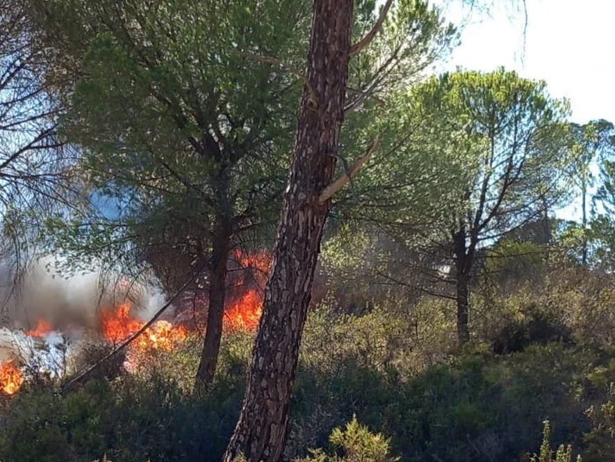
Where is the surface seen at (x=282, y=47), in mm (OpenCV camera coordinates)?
(-340, -2458, 12363)

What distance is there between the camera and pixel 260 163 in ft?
42.6

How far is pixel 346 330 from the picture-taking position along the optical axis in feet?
55.0

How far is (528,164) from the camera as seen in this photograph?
58.8ft

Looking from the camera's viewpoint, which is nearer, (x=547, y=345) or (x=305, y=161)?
(x=305, y=161)

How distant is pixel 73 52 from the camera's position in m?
14.2

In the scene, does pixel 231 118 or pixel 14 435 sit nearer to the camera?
pixel 14 435

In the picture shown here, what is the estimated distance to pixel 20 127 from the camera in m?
15.7

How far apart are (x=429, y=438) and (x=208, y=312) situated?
445cm

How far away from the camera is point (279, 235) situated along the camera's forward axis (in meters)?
7.22

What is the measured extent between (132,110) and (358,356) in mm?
5190

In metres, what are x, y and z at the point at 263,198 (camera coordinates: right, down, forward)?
(-0.62, -0.45, 12.87)

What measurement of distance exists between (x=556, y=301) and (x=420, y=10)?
782cm

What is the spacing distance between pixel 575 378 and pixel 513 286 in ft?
21.6

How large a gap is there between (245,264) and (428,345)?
13.0ft

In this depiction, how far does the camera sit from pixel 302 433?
921 cm

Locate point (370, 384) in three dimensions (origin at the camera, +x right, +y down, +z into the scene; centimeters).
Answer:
(75, 184, 1127)

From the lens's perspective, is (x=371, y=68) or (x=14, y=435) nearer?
(x=14, y=435)

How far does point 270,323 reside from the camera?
7118 millimetres

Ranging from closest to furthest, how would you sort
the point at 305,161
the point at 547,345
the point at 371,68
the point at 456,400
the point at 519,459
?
the point at 305,161, the point at 519,459, the point at 456,400, the point at 371,68, the point at 547,345

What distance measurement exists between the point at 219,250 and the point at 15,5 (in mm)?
5833

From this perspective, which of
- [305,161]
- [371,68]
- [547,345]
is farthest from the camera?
[547,345]

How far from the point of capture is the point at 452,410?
10.1m
